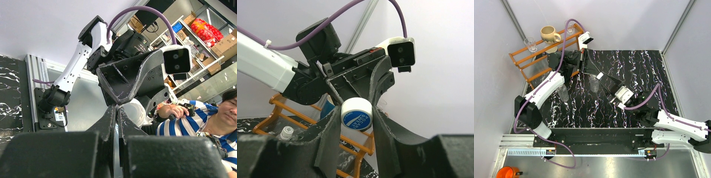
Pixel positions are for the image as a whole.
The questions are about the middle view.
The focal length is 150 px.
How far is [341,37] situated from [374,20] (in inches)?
8.70

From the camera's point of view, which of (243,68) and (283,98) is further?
(283,98)

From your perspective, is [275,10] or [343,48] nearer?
[275,10]

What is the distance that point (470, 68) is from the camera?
58.2cm

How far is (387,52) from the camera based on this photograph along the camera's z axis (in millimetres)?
248

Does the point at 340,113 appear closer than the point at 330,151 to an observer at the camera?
No

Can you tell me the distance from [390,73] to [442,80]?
1.716 ft

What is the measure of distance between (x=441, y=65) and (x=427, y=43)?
0.410 feet

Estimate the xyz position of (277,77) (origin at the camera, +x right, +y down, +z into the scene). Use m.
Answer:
(-0.134, -0.019, 0.254)

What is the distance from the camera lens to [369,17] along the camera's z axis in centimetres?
89.3

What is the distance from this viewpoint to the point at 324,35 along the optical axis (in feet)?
0.838

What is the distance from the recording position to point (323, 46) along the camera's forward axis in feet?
0.863

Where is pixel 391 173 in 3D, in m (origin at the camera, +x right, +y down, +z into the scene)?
(0.017, 0.040, 0.070)

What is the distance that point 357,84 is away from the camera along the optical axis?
0.202m

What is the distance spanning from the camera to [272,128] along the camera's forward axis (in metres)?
0.693

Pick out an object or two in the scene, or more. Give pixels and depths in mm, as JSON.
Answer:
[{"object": "white cap", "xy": [356, 114], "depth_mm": 131}]

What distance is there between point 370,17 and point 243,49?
0.805 meters

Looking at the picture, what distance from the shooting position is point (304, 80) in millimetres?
269
